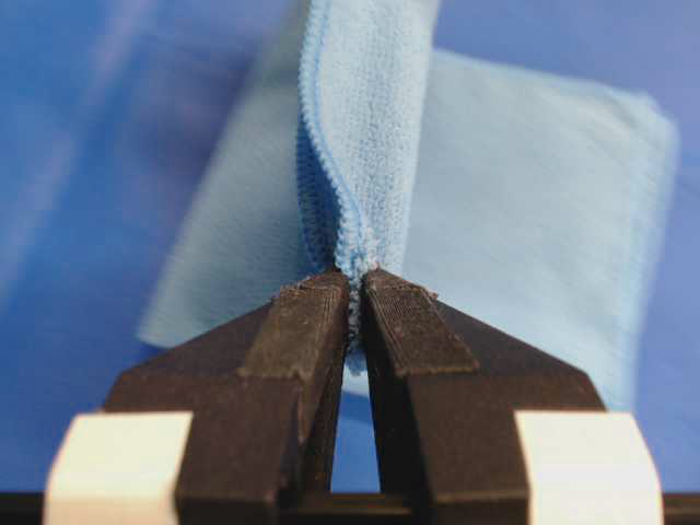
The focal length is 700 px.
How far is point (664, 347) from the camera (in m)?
0.251
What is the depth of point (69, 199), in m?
0.260
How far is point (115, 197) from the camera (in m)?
0.261
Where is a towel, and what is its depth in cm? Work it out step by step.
Location: (506, 186)
Edges: (211, 161), (663, 224)
Apparent size = sqrt((663 - 211)^2 + (224 - 161)^2) = 456 px
Physical size: about 17.5 cm
Distance = focal length * physical size / apparent size = 700 * 17.5 / 456 = 26.9 cm
